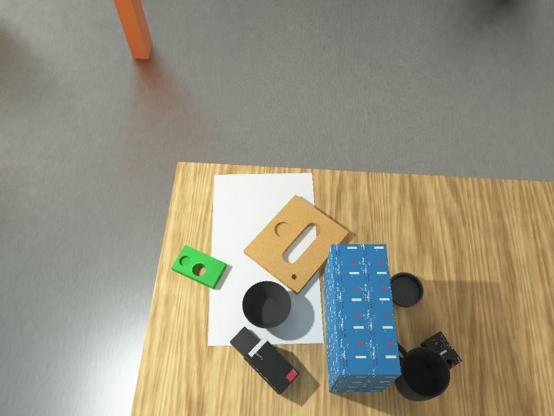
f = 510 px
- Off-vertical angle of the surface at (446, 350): 90°
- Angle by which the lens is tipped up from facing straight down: 29°
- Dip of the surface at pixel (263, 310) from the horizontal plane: 0°
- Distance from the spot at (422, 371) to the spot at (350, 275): 10.9 inches
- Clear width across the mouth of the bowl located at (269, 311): 3.9 inches
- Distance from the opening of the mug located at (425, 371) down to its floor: 3.3 inches
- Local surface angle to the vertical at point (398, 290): 90°
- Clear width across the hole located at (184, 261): 1.0 inches
